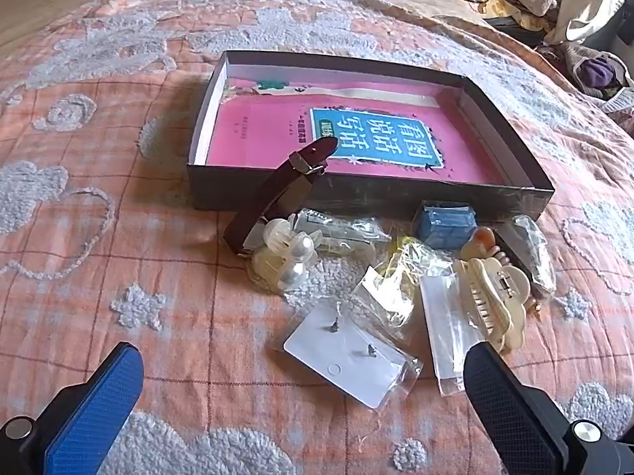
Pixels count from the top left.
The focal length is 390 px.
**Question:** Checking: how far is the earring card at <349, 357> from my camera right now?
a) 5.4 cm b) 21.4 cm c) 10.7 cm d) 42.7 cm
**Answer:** b) 21.4 cm

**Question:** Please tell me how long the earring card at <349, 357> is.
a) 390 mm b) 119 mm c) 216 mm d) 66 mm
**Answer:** d) 66 mm

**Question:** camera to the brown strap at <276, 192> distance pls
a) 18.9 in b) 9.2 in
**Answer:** b) 9.2 in

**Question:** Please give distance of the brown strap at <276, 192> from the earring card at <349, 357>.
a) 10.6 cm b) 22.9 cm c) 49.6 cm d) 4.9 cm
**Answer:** a) 10.6 cm

